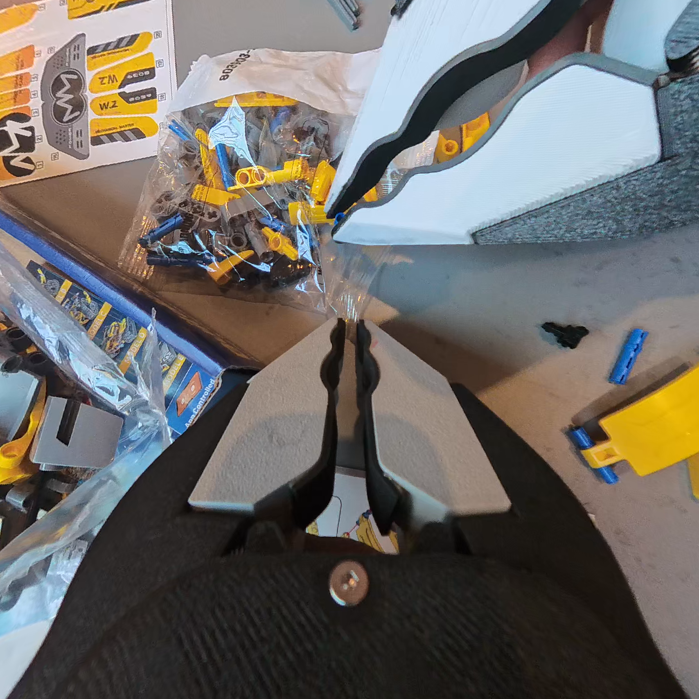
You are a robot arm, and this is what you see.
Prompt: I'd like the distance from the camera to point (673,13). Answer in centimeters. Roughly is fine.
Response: 6 centimeters

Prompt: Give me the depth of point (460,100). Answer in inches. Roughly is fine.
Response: 4 inches

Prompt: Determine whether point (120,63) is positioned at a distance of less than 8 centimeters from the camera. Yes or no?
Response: no

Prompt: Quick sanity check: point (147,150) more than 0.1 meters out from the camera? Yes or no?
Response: yes

